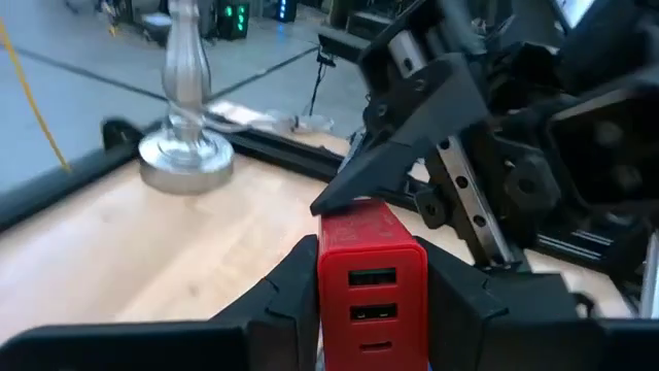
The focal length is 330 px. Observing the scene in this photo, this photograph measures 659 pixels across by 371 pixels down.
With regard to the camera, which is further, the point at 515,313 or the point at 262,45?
the point at 262,45

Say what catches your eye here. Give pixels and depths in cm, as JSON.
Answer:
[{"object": "red charger block", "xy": [372, 278], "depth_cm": 8.1}]

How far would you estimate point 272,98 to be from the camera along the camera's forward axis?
2904 millimetres

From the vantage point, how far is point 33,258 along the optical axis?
317 millimetres

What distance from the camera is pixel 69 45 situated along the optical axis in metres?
2.988

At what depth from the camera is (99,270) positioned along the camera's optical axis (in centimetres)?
32.2

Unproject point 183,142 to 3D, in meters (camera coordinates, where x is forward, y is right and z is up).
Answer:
(0.453, -0.202, 0.063)

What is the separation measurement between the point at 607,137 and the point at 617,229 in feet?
1.672

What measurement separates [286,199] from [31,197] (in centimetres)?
29.1

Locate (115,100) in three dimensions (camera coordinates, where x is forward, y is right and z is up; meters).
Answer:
(2.356, -1.542, 0.631)

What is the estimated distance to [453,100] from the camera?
132 millimetres

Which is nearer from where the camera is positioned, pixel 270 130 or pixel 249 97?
pixel 270 130

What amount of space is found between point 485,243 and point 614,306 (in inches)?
17.47

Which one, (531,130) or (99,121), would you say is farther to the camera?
(99,121)

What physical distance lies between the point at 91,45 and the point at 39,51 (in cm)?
43.9

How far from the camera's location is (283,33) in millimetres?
5177

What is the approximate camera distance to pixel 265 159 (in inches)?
21.69

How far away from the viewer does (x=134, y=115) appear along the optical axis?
223.8 cm
